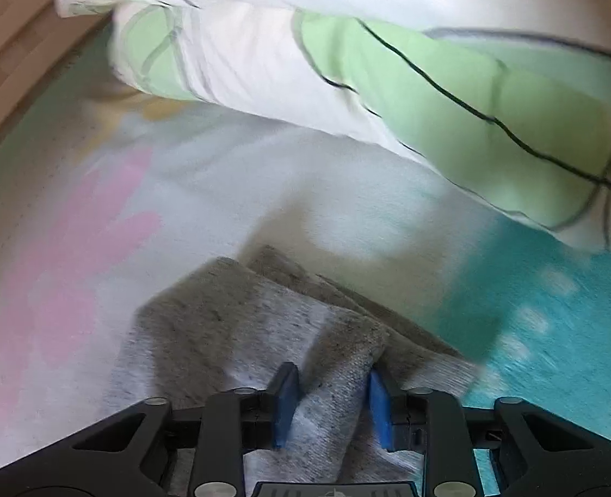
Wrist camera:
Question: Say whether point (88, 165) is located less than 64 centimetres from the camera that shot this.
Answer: Yes

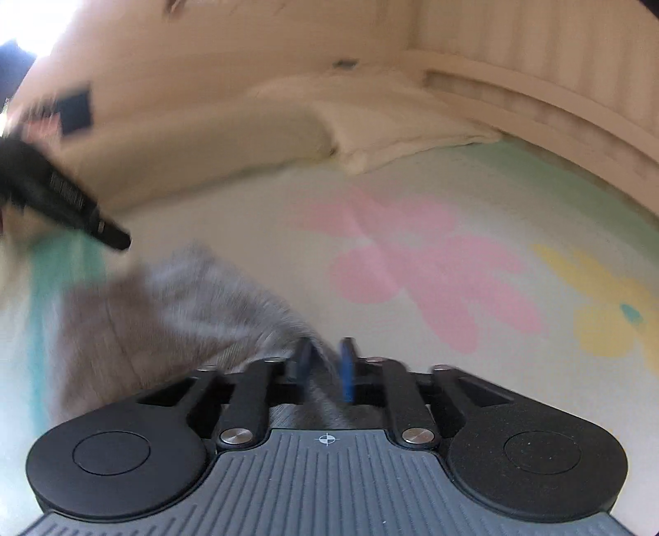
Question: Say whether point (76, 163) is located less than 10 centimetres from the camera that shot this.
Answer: No

